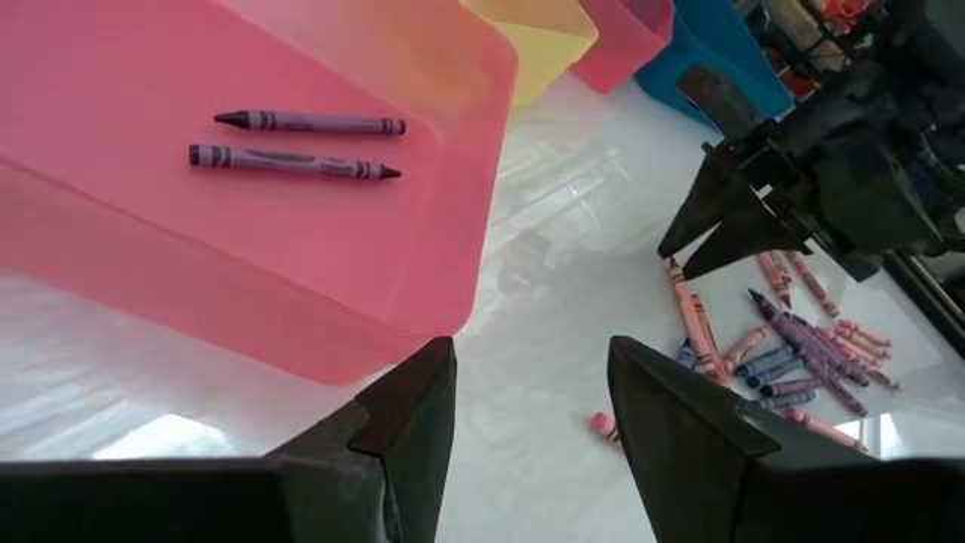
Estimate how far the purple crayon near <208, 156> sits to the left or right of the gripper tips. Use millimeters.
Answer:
left: 123 millimeters
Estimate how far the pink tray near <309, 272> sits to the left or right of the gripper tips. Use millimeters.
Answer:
left: 84 millimeters
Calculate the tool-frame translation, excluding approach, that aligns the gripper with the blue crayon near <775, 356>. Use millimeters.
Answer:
right: 215 millimeters; down: 133 millimeters
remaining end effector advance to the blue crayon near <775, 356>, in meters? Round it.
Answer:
around 0.24 meters
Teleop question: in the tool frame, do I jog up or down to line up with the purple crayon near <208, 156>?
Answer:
up
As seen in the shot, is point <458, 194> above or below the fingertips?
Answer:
above
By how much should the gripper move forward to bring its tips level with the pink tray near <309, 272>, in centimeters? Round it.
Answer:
around 9 centimeters
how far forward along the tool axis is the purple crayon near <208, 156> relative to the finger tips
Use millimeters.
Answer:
around 103 millimeters
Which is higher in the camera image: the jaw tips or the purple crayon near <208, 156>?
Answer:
the purple crayon near <208, 156>
